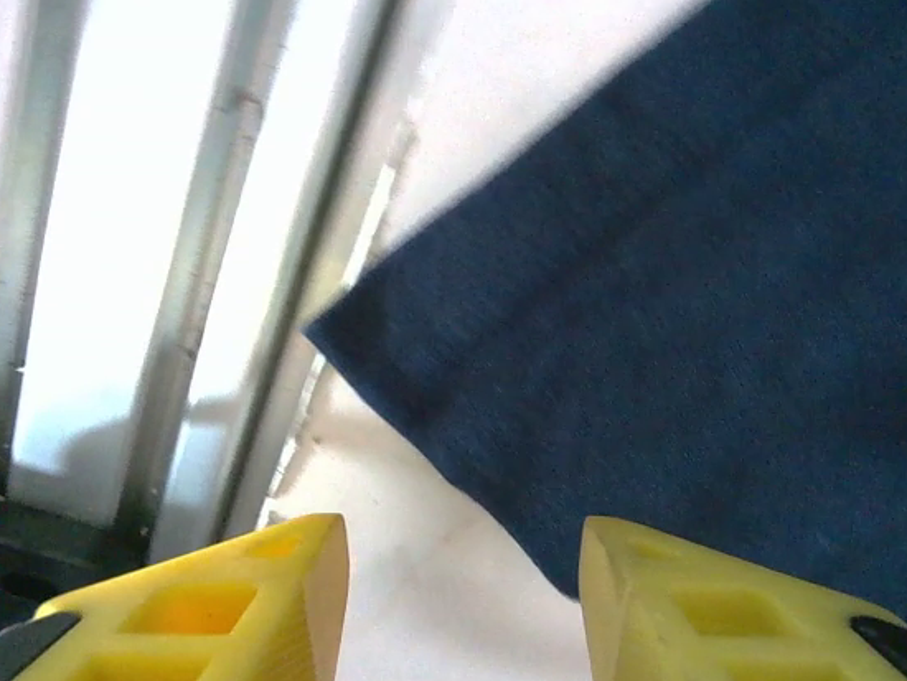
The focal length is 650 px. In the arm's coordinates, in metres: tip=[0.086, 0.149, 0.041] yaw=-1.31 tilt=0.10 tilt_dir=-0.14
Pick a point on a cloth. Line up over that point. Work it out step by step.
Cloth: at (700, 325)
Where the gripper would land: (459, 442)
Error right in the picture ≈ 0.041 m
Error up in the picture ≈ 0.024 m
Picture right, in the arm's axes = (cos(yaw), sin(yaw)) = (cos(-1.31), sin(-1.31)) = (0.258, -0.966)
Picture up, in the arm's axes = (-sin(yaw), cos(yaw)) = (0.966, 0.258)
Move = error right × picture right + error up × picture up = 0.041 × (0.258, -0.966) + 0.024 × (0.966, 0.258) = (0.034, -0.033) m
New position = tip + move = (0.086, 0.149) + (0.034, -0.033) = (0.120, 0.116) m
Length of the move = √(0.034² + (-0.033)²) = 0.047 m
Lined up before moving (within 0.02 m)? 0.047 ≥ 0.02, so no
